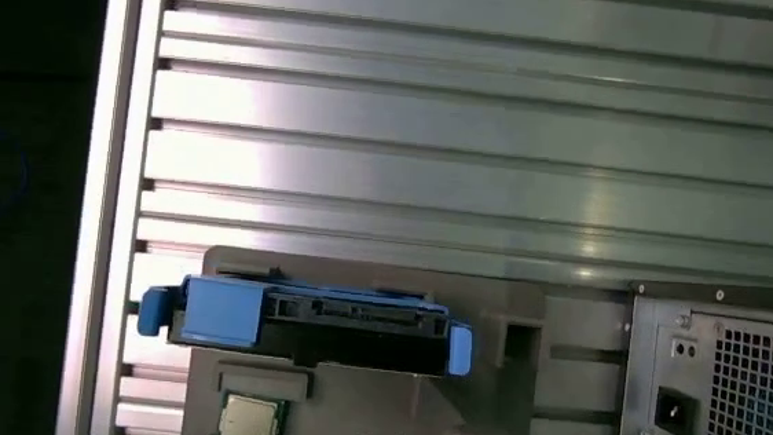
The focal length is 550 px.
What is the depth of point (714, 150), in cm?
35.8
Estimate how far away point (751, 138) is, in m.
0.359
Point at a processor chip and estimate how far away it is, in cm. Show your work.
Location: (251, 419)
Endpoints: (220, 420), (278, 430)
Span in the image = sqrt((278 - 220)**2 + (430 - 420)**2) = 59 px
True span ~ 3.6 cm
Depth = focal length * true span / span in the image = 550 * 3.6 / 59 = 33.6 cm
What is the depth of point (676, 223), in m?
0.356
